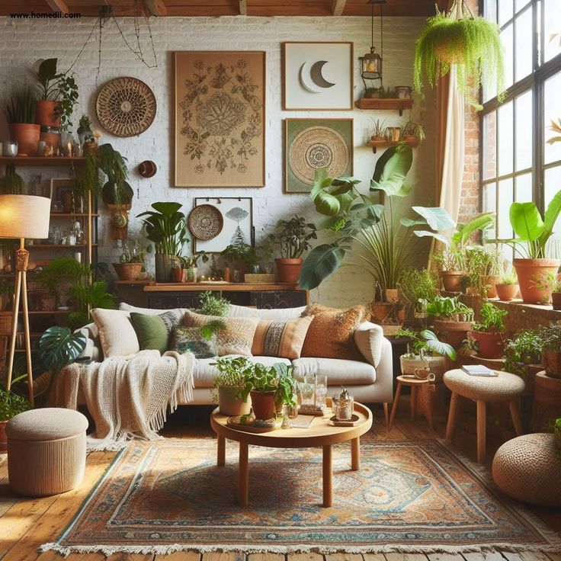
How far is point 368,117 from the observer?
649 cm

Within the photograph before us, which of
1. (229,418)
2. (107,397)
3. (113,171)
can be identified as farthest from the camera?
(113,171)

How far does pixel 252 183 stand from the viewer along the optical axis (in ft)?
21.2

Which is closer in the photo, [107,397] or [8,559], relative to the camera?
[8,559]

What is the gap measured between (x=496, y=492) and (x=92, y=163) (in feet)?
15.3

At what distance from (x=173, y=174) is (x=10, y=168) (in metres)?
1.64

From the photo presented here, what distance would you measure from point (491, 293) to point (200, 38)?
12.9 feet

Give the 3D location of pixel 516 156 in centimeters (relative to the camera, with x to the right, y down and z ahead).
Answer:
(195, -102, 511)

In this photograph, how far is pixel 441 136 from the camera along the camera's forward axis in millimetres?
5949

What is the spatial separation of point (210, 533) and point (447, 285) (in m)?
3.37

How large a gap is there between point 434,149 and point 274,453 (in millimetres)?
3979

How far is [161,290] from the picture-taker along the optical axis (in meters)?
5.96

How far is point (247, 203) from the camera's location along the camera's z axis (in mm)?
6492

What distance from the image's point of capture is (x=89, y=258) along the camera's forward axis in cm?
608

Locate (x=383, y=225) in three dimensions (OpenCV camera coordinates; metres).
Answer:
(1.06, -0.57, 6.34)

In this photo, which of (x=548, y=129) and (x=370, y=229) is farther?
(x=370, y=229)

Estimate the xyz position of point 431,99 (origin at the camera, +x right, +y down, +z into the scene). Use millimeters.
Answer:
(1588, -1910, 6520)

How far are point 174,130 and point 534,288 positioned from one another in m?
3.94

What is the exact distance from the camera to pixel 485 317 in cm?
445

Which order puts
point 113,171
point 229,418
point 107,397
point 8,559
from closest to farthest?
point 8,559
point 229,418
point 107,397
point 113,171

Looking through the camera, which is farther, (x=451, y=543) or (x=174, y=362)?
(x=174, y=362)

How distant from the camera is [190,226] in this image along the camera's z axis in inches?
254

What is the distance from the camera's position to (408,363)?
457 cm
